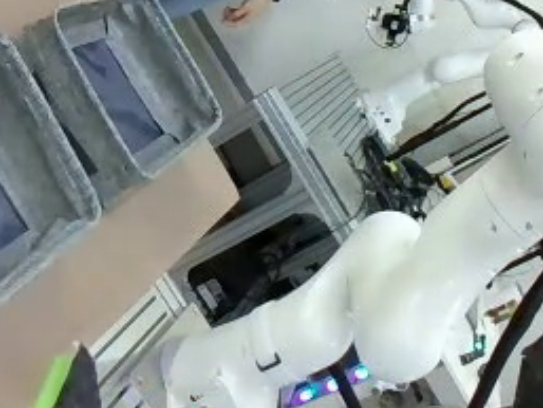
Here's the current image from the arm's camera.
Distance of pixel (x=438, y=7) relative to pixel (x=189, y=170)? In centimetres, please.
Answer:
241.9 centimetres
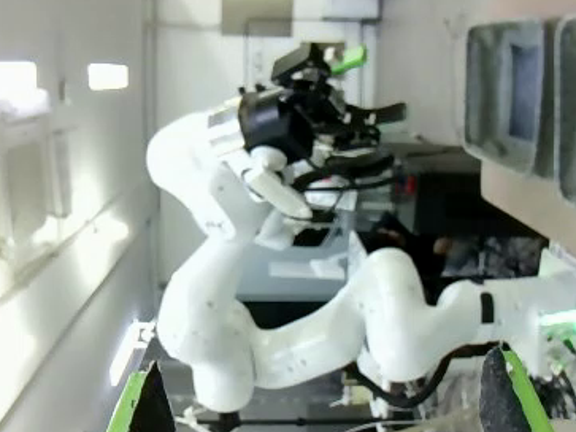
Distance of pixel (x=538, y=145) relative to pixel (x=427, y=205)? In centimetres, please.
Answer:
132.6 centimetres
